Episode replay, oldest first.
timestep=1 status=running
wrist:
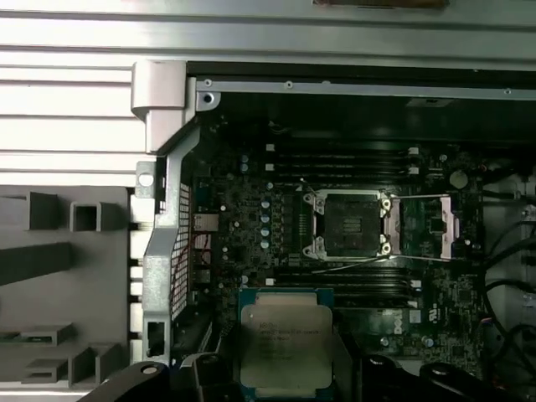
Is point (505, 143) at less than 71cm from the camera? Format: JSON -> {"value": true}
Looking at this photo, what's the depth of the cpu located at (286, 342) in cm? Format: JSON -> {"value_cm": 15.3}
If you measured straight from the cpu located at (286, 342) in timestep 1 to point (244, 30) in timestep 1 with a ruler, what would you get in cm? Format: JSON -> {"value_cm": 34.6}
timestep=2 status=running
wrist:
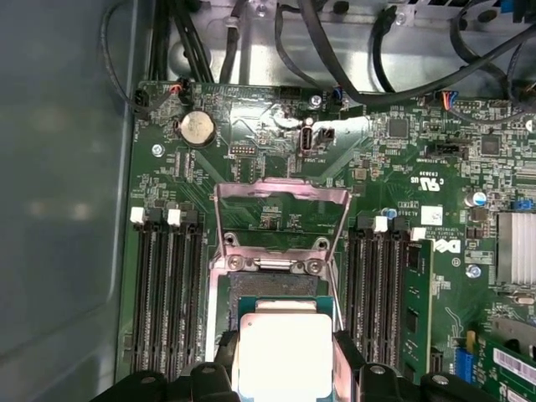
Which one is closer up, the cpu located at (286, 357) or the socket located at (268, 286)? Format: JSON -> {"value": "cpu"}
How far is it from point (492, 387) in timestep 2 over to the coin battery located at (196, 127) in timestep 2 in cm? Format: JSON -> {"value_cm": 21.3}
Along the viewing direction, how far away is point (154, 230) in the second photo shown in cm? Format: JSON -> {"value_cm": 18.9}
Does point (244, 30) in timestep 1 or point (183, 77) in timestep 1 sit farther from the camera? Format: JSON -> {"value": "point (244, 30) in timestep 1"}
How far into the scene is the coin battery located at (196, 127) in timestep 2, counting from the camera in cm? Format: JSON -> {"value_cm": 19.7}
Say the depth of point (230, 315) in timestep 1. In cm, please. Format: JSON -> {"value_cm": 34.3}
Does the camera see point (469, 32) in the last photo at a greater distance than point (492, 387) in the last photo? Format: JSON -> {"value": true}
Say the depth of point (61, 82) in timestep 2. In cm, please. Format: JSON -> {"value_cm": 13.5}
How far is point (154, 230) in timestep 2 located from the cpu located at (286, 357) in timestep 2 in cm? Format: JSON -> {"value_cm": 9.9}
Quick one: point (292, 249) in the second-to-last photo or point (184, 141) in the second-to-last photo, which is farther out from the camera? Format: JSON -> {"value": "point (292, 249) in the second-to-last photo"}
